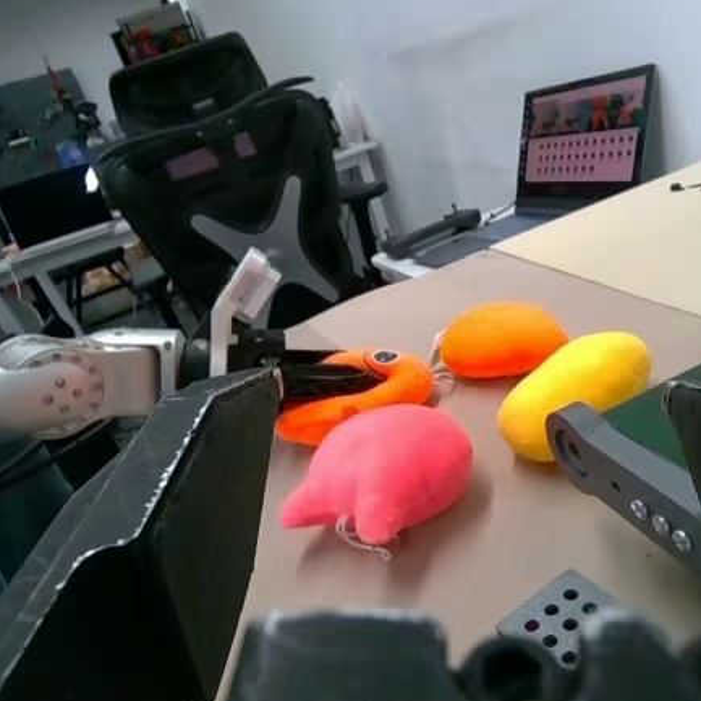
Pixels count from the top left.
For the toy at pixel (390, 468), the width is 8 cm.
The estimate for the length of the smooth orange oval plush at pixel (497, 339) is 9 cm.
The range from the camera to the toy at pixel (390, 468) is 31 cm.
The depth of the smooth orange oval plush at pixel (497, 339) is 44 cm.
